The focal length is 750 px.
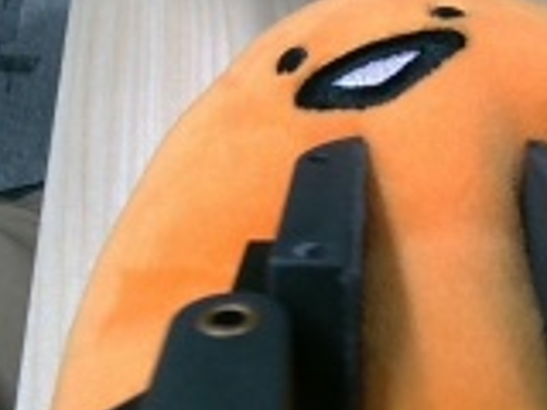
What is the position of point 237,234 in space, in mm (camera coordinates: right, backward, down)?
(-4, -98, 4)

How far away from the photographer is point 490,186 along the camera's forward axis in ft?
0.30

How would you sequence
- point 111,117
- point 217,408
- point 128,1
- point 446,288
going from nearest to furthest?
1. point 217,408
2. point 446,288
3. point 111,117
4. point 128,1

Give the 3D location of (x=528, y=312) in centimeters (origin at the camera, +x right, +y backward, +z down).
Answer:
(2.9, -8.3, 1.2)

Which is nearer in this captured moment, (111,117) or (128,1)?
(111,117)

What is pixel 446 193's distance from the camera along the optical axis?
91 millimetres

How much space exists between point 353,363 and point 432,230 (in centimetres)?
2.2

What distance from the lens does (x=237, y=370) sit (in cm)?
6.1

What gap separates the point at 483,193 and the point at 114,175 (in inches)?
6.39

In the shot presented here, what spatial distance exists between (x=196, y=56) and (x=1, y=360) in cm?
14.2

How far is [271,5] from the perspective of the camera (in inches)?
10.48

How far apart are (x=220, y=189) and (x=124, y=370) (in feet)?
0.09

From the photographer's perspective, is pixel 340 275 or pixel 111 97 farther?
pixel 111 97

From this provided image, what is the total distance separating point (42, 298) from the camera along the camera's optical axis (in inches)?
8.46

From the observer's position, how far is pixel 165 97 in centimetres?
25.0

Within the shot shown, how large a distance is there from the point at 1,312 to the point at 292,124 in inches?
9.38

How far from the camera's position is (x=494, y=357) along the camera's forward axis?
0.08m

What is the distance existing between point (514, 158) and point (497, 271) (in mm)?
18

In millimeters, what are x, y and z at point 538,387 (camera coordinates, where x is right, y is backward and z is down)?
(28, -78, 20)

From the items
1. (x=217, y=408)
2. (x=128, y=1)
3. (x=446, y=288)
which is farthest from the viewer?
(x=128, y=1)

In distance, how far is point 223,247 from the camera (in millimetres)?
98

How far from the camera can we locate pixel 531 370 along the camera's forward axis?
7.9 cm
